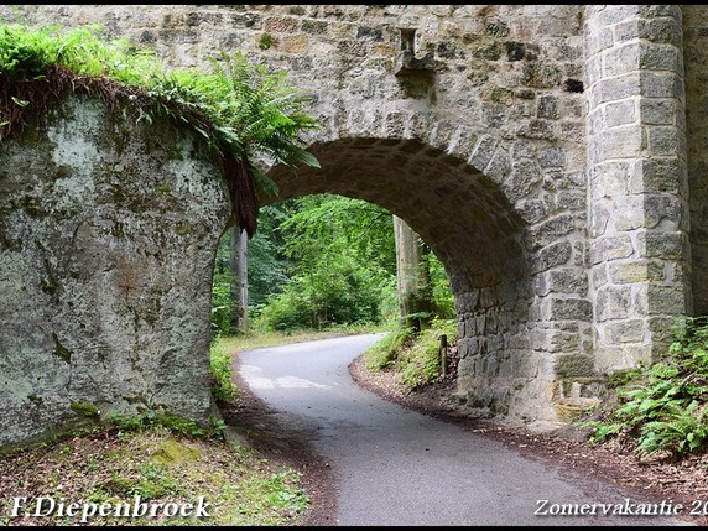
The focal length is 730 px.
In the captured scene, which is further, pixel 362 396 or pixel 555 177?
pixel 362 396

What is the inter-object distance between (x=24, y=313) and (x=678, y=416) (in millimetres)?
4910

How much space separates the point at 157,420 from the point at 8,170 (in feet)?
6.42

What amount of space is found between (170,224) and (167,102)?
894 millimetres

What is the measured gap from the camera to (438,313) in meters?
13.9

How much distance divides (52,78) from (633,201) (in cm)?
535

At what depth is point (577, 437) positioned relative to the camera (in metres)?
6.68

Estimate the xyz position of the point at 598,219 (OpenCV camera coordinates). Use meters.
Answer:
(2.54, -0.48, 7.57)

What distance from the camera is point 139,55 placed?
20.8 feet

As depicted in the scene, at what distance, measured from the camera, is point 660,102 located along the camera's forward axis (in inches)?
287

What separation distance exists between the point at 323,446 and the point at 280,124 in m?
2.96

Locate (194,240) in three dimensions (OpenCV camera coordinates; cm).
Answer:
(-117, -18, 539)

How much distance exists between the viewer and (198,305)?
534cm

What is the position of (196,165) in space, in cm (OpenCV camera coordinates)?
(-117, -75, 545)

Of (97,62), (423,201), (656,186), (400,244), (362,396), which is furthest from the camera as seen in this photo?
(400,244)

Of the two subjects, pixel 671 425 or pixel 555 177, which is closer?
pixel 671 425

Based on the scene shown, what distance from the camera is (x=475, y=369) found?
9.59 meters

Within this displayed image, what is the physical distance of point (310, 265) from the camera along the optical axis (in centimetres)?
2292

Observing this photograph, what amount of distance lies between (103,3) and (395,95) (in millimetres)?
3010

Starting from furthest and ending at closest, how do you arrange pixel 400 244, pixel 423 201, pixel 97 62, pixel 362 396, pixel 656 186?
pixel 400 244, pixel 362 396, pixel 423 201, pixel 656 186, pixel 97 62

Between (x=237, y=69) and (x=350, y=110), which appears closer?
(x=237, y=69)

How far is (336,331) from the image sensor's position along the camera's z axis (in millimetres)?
22397

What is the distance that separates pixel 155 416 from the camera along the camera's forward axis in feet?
16.8
